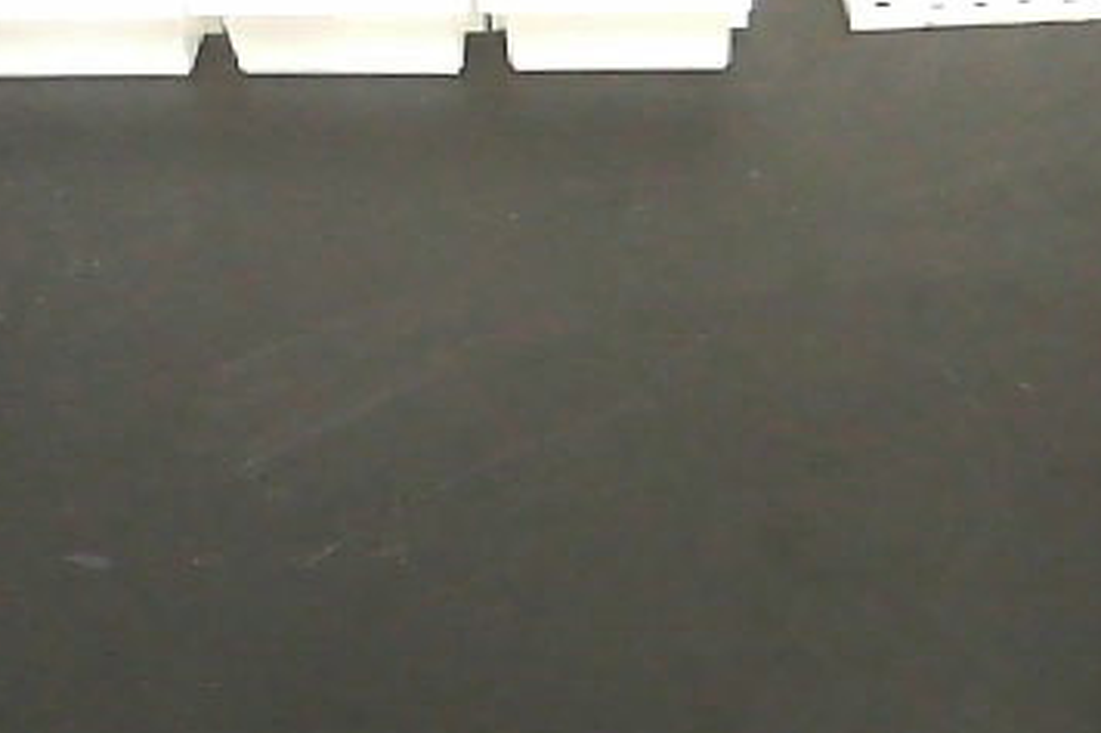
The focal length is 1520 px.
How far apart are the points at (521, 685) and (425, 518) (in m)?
0.10
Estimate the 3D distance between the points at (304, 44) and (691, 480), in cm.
39.9
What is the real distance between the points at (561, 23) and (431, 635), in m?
0.42
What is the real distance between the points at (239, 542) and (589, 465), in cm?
16.0
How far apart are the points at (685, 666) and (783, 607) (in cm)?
5.2
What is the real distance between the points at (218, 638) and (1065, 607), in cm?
35.9
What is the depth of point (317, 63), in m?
0.90
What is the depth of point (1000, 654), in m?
0.63
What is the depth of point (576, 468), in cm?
70.4
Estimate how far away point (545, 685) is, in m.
0.63
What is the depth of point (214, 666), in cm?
63.2
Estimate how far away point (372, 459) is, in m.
0.70
